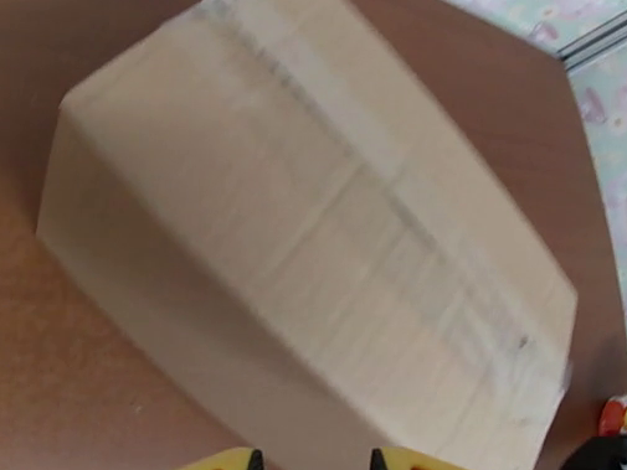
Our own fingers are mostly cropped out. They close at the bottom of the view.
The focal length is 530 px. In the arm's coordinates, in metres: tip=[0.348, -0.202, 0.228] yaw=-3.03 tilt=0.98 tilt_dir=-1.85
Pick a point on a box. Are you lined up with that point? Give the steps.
Box: pixel (266, 200)
Going straight down, the gripper lands at: (130, 418)
Error right in the image ≈ 0.010 m
Error up in the image ≈ 0.076 m
Image right, in the arm's axes = (cos(yaw), sin(yaw)) = (cos(-3.03), sin(-3.03)) = (-0.994, -0.111)
Image up, in the arm's axes = (-sin(yaw), cos(yaw)) = (0.111, -0.994)
Move = error right * image right + error up * image up = 0.010 * (-0.994, -0.111) + 0.076 * (0.111, -0.994) = (-0.002, -0.077) m
New position = tip + move = (0.348, -0.202) + (-0.002, -0.077) = (0.346, -0.279) m
Distance to move = sqrt((-0.002)^2 + (-0.077)^2) = 0.077 m
Lined up (within 0.02 m)? 0.077 >= 0.02, so no
